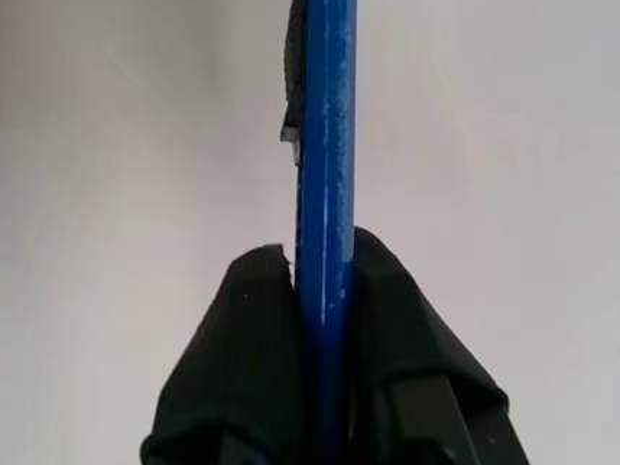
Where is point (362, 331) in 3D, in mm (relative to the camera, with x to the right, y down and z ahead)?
(6, 12, 69)

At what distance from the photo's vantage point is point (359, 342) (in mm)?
68

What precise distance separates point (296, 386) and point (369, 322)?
0.01 m

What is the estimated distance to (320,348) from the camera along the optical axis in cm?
7.2

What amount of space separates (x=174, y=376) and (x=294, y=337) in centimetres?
1.4

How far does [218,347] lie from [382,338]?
1.9cm

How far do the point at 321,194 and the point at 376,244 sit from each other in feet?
0.04

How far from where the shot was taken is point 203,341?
0.222 feet

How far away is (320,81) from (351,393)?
42 mm

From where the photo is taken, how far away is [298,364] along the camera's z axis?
0.212 ft

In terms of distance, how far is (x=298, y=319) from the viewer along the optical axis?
0.240ft

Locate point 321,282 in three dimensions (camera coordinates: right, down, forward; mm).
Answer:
(1, 6, 74)

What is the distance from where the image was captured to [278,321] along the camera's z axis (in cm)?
6.9

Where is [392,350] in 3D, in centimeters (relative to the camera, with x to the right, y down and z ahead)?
(0.9, 1.3, 6.5)

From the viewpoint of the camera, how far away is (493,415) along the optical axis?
64 mm

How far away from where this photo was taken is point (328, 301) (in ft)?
0.24

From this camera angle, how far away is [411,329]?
0.07 meters
